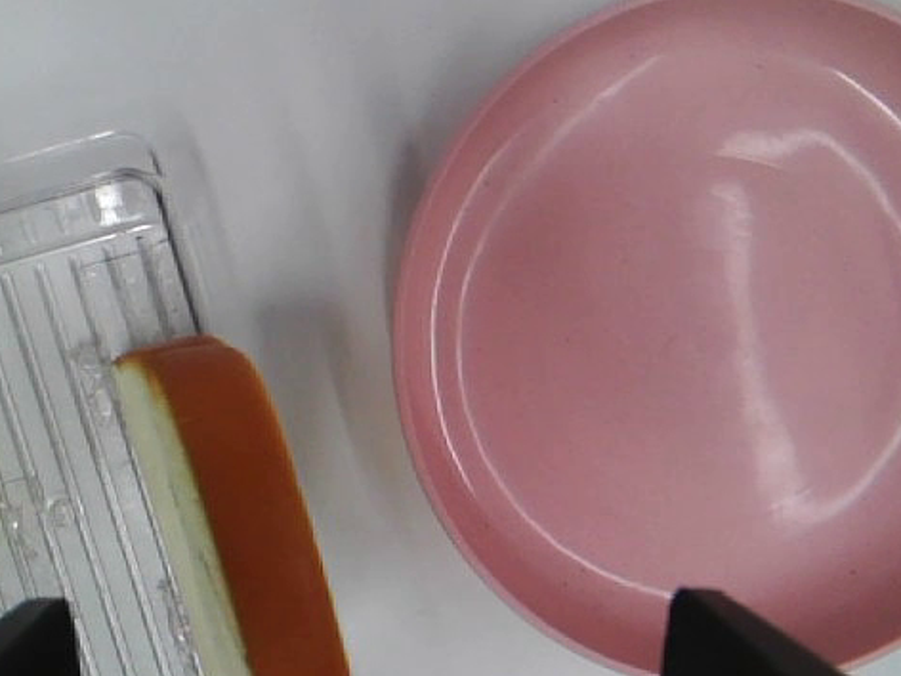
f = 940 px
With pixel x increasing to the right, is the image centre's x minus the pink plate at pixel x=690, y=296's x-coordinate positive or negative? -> Negative.
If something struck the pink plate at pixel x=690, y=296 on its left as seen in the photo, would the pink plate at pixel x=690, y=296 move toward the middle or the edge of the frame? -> The edge.
